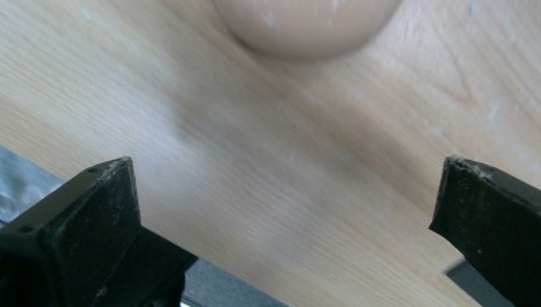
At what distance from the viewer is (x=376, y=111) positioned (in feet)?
0.374

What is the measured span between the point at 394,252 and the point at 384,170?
0.144ft

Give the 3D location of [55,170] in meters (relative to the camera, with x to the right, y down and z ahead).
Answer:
(-0.086, 0.007, 0.122)

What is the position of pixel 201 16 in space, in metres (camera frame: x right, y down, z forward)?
(-0.023, -0.045, 0.100)

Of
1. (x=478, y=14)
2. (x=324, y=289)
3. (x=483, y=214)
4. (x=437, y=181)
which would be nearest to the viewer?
(x=483, y=214)

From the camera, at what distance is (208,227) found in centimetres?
13.3

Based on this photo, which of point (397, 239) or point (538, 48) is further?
point (397, 239)

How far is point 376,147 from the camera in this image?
0.120 m

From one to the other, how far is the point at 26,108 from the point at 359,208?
136 mm

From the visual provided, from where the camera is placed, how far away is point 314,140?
11.8 cm

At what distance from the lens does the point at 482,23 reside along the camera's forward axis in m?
0.102

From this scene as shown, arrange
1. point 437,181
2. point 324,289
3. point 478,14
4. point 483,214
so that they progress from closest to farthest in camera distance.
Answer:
1. point 483,214
2. point 478,14
3. point 437,181
4. point 324,289

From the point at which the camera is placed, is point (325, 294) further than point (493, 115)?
Yes

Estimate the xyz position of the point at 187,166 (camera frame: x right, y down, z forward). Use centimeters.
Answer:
(-3.3, 0.5, 12.2)

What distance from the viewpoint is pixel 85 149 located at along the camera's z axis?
118 mm

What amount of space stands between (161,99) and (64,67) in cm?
3.4

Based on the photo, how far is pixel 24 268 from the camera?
55 millimetres

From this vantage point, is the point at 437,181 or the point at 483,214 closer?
the point at 483,214

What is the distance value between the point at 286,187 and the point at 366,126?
0.130ft

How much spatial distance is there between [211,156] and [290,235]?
50 millimetres

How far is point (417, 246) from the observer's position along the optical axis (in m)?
0.140

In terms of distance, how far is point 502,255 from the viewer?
68 millimetres

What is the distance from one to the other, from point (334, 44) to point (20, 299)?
9.1 cm
